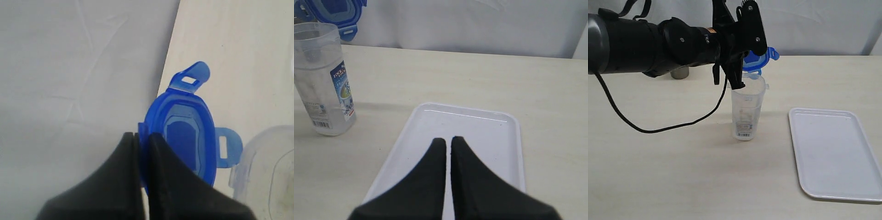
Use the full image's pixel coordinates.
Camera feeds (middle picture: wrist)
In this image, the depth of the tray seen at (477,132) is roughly 41.6 centimetres.
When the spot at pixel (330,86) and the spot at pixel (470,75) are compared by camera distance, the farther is the spot at pixel (470,75).
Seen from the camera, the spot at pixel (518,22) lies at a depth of 67.4 centimetres.
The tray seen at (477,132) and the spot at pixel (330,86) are 25.9 centimetres apart.
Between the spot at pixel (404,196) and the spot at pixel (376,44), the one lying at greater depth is the spot at pixel (376,44).
